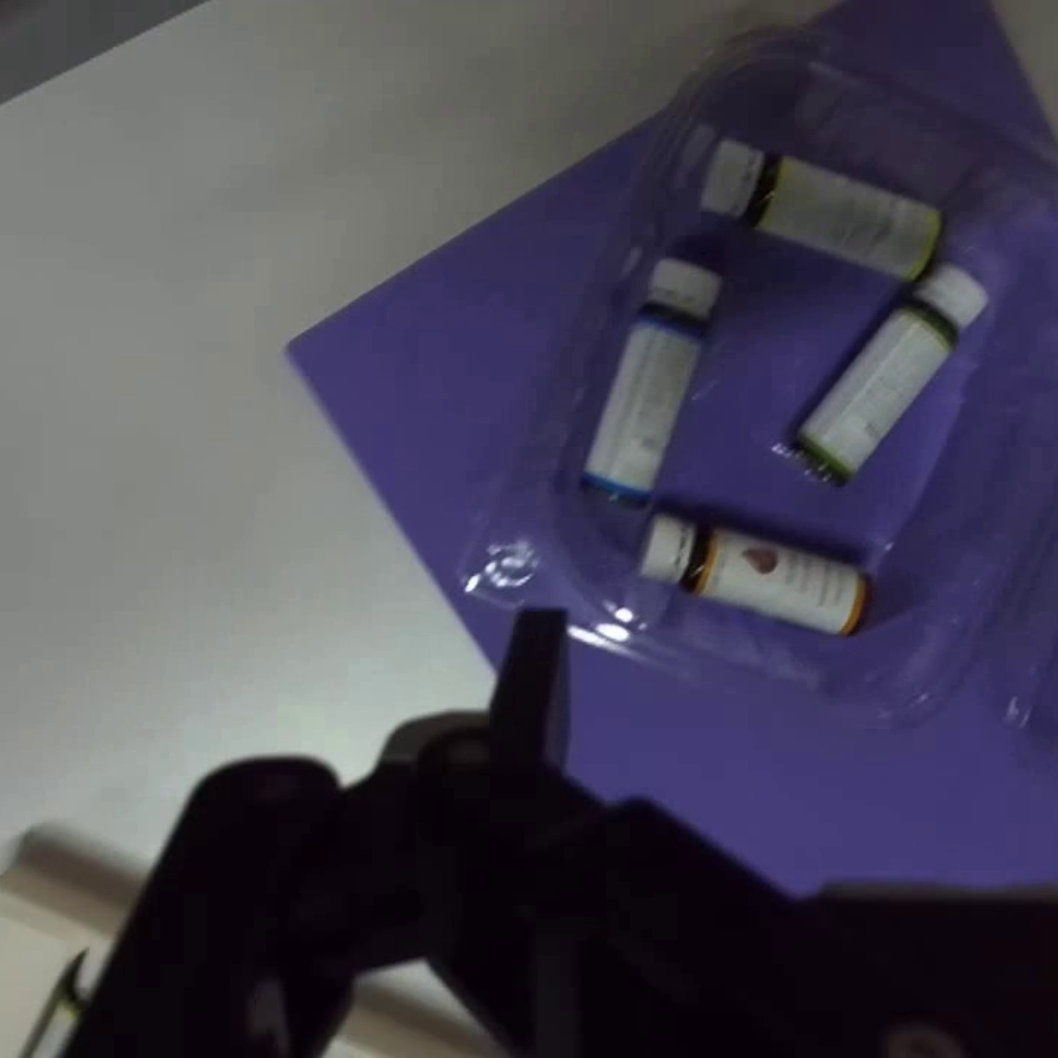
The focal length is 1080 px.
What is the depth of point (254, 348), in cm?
35.5
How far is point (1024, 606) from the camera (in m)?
0.398
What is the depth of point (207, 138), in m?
0.344
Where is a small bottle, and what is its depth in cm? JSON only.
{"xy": [729, 567], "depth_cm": 35.6}
